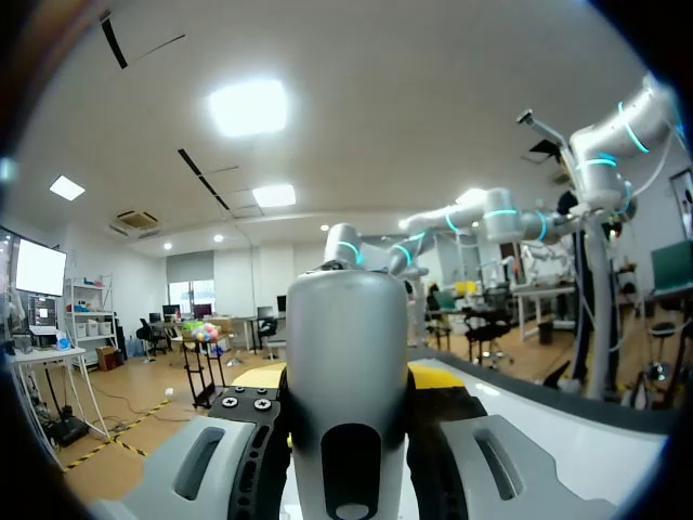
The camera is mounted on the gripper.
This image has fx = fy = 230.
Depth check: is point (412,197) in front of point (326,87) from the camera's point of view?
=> No
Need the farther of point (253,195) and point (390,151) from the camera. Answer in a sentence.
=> I'd go with point (253,195).
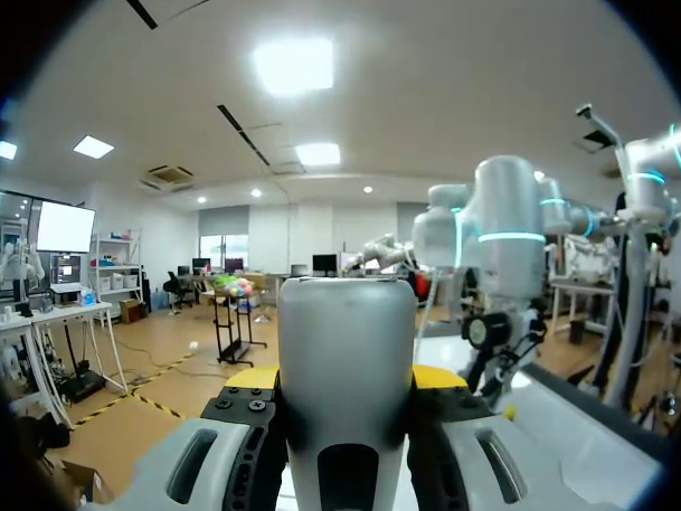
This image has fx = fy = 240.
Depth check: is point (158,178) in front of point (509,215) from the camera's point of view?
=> No
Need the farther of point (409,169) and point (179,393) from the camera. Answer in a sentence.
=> I'd go with point (409,169).
